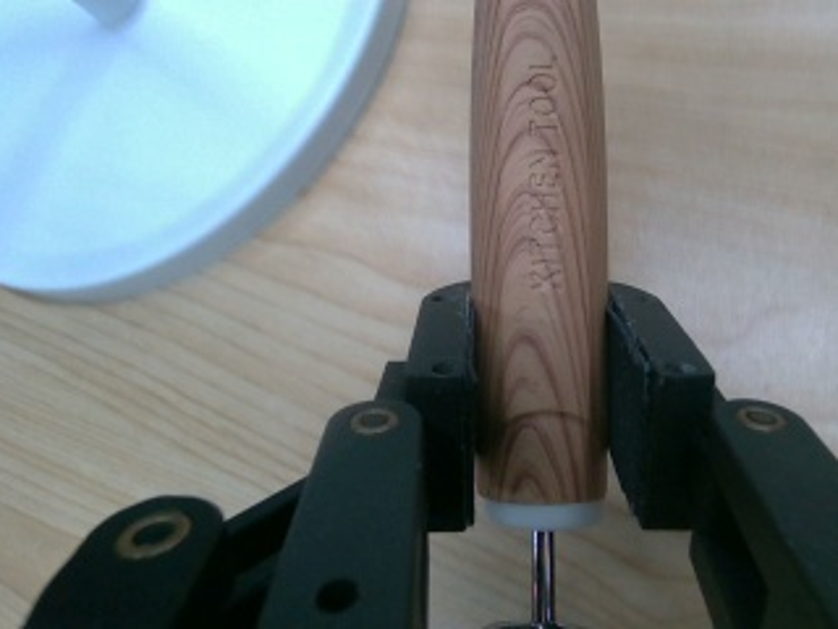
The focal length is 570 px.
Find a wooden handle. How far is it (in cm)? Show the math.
Location: (538, 134)
Edge pixels: (472, 252), (606, 252)
Apparent size = 606 − 472 = 134 px
Actual size ≈ 2.2 cm
Depth = focal length × actual size / apparent size = 570 × 2.2 / 134 = 9.4 cm
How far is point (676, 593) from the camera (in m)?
0.123
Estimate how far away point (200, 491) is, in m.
0.160
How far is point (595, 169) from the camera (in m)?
0.096
